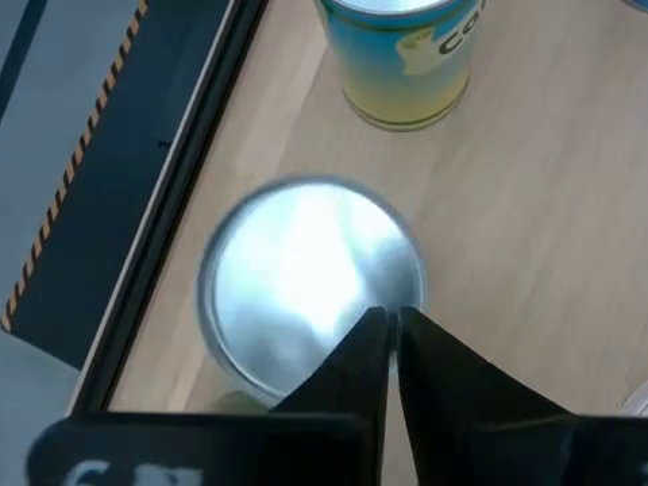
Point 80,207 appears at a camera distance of 1.42 metres.
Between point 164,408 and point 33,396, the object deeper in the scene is point 33,396.
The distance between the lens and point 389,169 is 0.23 metres.
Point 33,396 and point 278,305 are 1.62 metres apart.
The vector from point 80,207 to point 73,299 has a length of 0.29 metres.
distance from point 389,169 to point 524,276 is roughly 0.09 metres
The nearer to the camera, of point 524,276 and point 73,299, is point 524,276.
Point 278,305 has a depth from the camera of 0.13 metres.
